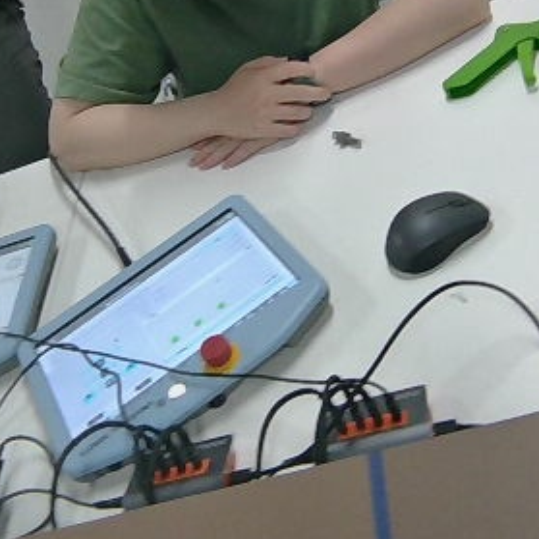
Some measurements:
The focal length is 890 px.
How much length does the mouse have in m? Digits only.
0.099
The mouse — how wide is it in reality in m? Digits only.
0.060
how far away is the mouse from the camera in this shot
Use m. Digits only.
0.848
